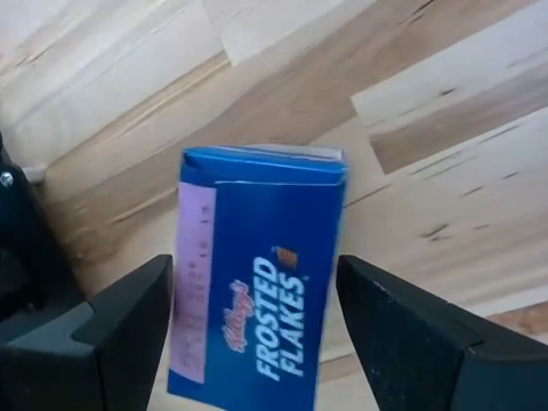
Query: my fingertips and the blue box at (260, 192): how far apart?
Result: Distance is 31mm.
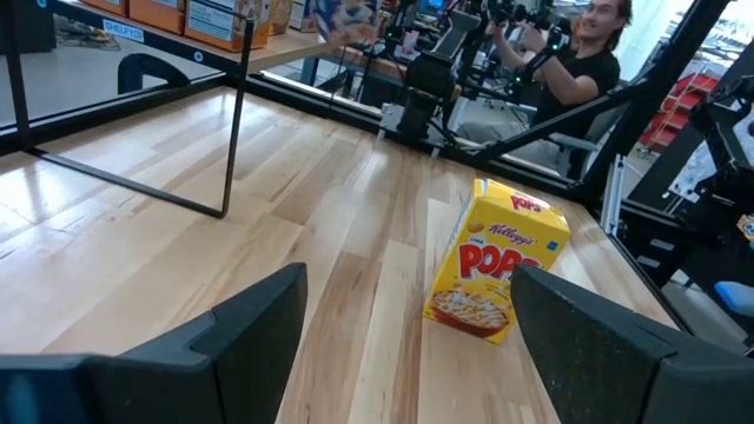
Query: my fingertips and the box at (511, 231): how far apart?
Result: Distance is 196mm.
